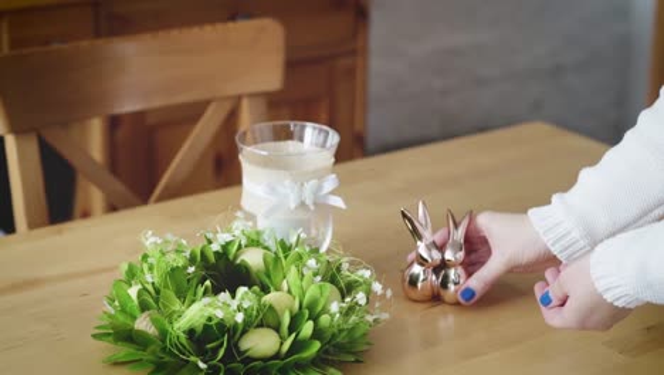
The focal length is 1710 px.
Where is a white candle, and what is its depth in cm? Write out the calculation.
Pixel: (278, 172)
Edges: (268, 226), (294, 141)
Size in pixels = sqrt((294 - 268)^2 + (226 - 141)^2) = 89 px
Actual size: about 10.4 cm
Distance from the camera = focal length * actual size / size in pixels = 1710 * 10.4 / 89 = 199.8 cm
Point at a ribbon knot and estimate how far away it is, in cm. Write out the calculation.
Pixel: (298, 193)
Edges: (247, 189), (341, 198)
Size in pixels = sqrt((341 - 247)^2 + (198 - 189)^2) = 94 px
Actual size: about 10.8 cm
Distance from the camera = focal length * actual size / size in pixels = 1710 * 10.8 / 94 = 196.5 cm
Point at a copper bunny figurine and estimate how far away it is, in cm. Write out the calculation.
Pixel: (433, 259)
Edges: (424, 203), (433, 299)
Size in pixels = sqrt((433 - 424)^2 + (299 - 203)^2) = 96 px
Actual size: about 10.8 cm
Distance from the camera = focal length * actual size / size in pixels = 1710 * 10.8 / 96 = 192.4 cm
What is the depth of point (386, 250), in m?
2.08
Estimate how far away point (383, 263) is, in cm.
204.6
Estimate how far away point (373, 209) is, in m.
2.21
